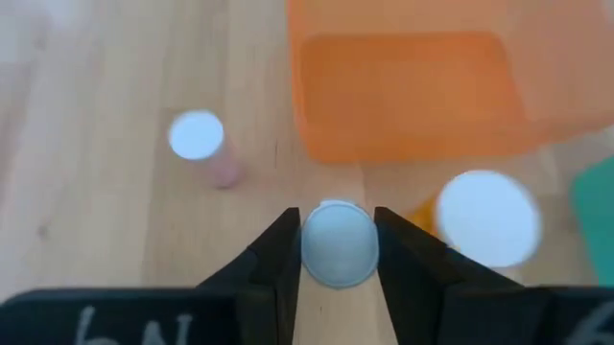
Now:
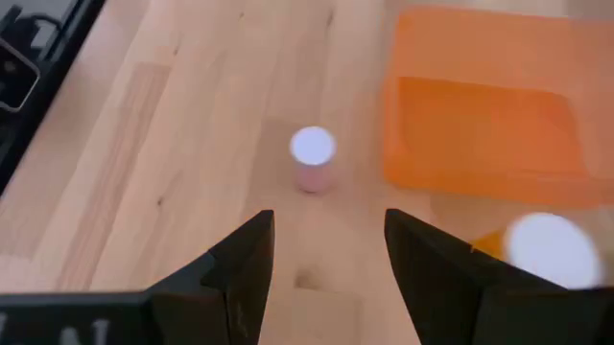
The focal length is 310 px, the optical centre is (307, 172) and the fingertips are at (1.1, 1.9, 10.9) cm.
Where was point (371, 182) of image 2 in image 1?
[294, 164]
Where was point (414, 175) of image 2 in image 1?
[335, 150]
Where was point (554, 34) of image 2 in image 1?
out of view
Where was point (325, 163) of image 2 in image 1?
[218, 153]
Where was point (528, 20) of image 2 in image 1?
out of view
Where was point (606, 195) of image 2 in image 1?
[547, 135]
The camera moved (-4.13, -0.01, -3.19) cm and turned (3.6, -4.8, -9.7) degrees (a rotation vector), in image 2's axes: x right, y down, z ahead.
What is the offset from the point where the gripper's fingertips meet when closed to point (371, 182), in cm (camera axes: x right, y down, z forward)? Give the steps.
In image 1: (294, 164)
Lens distortion: small
With the camera's turn undone = (294, 164) rotated by (-3.6, 4.8, 9.7) degrees = (320, 184)
Shift in x = 320 - 371 = -51 px
Pixels from centre = 320 - 307 = 13 px
Depth = (focal length * move right - pixels from centre * move ahead) / shift = (310 * (-4.13) - 13 * (-3.19)) / (-51) = (-1280.3 - (-41.47)) / (-51) = -1238.83 / (-51) = 24.3 cm
Right of the camera = (x - centre x) * depth / focal length = (371 - 307) * 24.3 / 310 = 5.0 cm
Down from the camera = (y - centre y) * depth / focal length = (182 - 172) * 24.3 / 310 = 0.8 cm
Offset = (right, down, depth) - fingertips = (5.0, 0.8, 24.3) - (1.1, 1.9, 10.9) = (3.9, -1.1, 13.4) cm
If I closed now, would that point be between the fingertips? no
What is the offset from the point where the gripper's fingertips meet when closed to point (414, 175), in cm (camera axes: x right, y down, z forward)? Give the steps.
In image 1: (335, 150)
Lens distortion: small
With the camera's turn undone = (335, 150) rotated by (-3.6, 4.8, 9.7) degrees = (363, 177)
Shift in x = 363 - 414 = -51 px
Pixels from centre = 363 - 307 = 56 px
Depth = (focal length * move right - pixels from centre * move ahead) / shift = (310 * (-4.13) - 56 * (-3.19)) / (-51) = (-1280.3 - (-178.64)) / (-51) = -1101.66 / (-51) = 21.6 cm
Right of the camera = (x - centre x) * depth / focal length = (414 - 307) * 21.6 / 310 = 7.5 cm
Down from the camera = (y - centre y) * depth / focal length = (175 - 172) * 21.6 / 310 = 0.2 cm
Offset = (right, down, depth) - fingertips = (7.5, 0.2, 21.6) - (1.1, 1.9, 10.9) = (6.4, -1.7, 10.7) cm
If I closed now, would that point be between the fingertips? no
